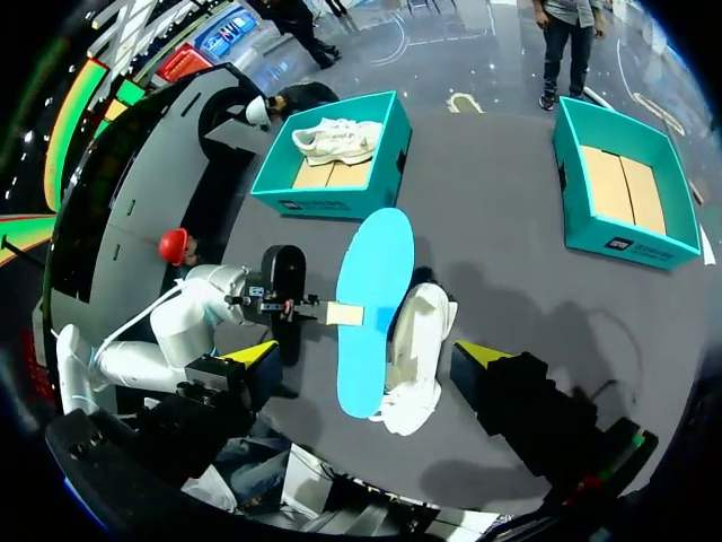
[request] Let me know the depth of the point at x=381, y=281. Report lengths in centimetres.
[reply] 27.2 cm
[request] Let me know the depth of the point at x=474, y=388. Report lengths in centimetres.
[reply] 8.0 cm
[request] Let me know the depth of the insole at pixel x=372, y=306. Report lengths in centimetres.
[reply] 26.9 cm
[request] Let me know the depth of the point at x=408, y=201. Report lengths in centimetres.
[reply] 53.8 cm
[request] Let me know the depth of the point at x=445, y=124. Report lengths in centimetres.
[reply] 55.2 cm
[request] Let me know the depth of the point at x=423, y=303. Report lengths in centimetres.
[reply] 37.0 cm
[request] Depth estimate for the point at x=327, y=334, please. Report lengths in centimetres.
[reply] 53.1 cm
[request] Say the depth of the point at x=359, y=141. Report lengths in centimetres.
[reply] 55.9 cm
